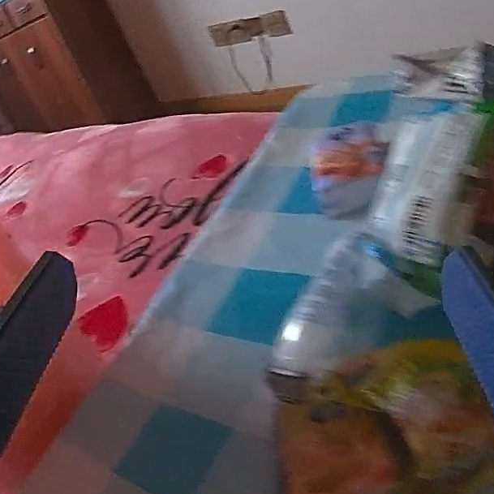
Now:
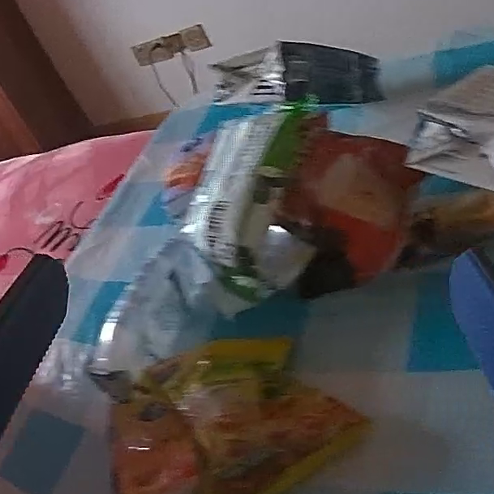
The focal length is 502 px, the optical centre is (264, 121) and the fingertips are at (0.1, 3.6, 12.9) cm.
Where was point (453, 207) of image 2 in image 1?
out of view
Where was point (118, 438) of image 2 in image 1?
[286, 440]
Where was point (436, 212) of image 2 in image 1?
out of view
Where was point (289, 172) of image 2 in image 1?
[485, 173]
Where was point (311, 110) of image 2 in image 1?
out of view
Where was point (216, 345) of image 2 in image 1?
[414, 345]
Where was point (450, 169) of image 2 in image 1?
out of view
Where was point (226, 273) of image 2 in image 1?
[418, 271]
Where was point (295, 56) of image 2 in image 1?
[490, 58]
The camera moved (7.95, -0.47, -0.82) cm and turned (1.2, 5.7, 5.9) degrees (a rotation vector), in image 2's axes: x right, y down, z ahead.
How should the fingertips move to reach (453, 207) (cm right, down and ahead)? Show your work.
Match in image 1: out of view, so can't triangulate
Depth by eye: about 22.8 cm
Right of the camera: about 9.1 cm
Down from the camera: about 4.2 cm
Offset = (right, down, depth) - fingertips = (9.1, 4.2, 22.8) - (0.1, 3.6, 12.9) = (9.0, 0.6, 9.9) cm
Is that point where the fingertips would close? no
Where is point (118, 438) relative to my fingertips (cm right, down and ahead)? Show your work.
Match in image 1: (286, 440)
Lens distortion: too large to triangulate
Depth by eye: about 20.6 cm
Right of the camera: about -7.3 cm
Down from the camera: about 15.8 cm
Offset = (right, down, depth) - fingertips = (-7.3, 15.8, 20.6) - (0.1, 3.6, 12.9) = (-7.4, 12.2, 7.7) cm
Is that point where the fingertips would close? no
